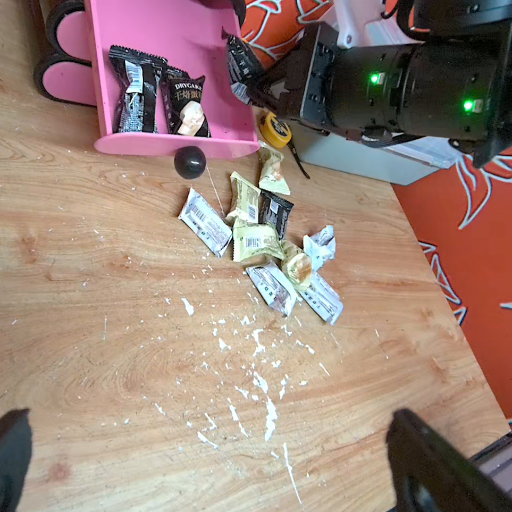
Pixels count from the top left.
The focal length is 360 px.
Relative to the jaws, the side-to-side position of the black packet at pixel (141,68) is 6 centimetres left.
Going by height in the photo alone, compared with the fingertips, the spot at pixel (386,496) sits lower.
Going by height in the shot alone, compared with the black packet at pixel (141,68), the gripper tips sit lower.
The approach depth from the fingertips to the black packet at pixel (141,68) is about 28 centimetres.
